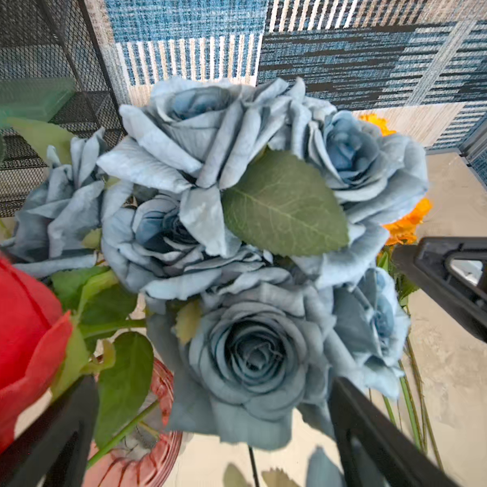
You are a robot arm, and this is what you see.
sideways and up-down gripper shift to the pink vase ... Left 8.0 centimeters, down 15.6 centimeters.
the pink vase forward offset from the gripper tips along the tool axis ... 4.8 centimeters.
